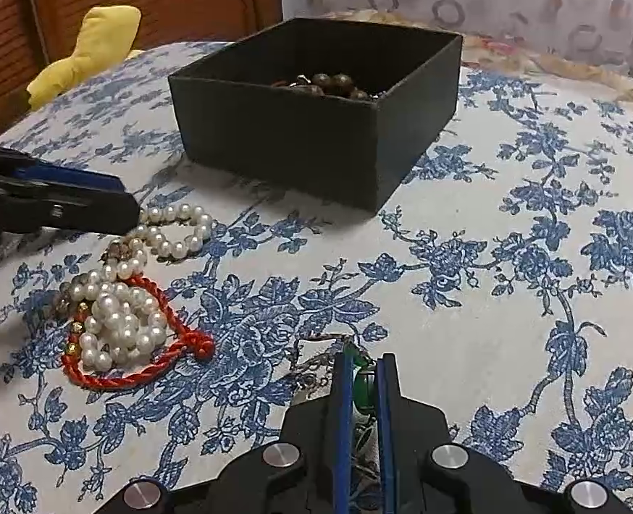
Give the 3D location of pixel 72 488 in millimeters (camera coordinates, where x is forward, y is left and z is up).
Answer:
(122, 86, -78)

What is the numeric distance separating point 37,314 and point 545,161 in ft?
0.93

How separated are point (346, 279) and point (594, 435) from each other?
0.368 ft

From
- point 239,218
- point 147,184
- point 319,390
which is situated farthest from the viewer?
point 147,184

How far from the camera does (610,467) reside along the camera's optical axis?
10.8 centimetres

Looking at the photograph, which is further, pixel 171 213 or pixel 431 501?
pixel 171 213

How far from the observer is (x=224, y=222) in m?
0.22

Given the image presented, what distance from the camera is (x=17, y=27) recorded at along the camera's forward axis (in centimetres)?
68.8

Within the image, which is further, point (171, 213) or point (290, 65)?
point (290, 65)

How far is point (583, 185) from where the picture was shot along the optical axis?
21.5cm

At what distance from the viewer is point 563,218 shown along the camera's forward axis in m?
0.20

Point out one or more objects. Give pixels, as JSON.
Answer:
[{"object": "green-beaded chain", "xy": [364, 392]}]

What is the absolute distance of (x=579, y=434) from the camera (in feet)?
0.39

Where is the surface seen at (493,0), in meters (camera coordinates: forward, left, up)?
(1.665, -0.772, 1.173)

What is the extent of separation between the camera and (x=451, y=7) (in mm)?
1789

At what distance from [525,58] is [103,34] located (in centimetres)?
110.9

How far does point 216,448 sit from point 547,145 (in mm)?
248

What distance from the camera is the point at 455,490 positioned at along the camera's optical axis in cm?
6.8
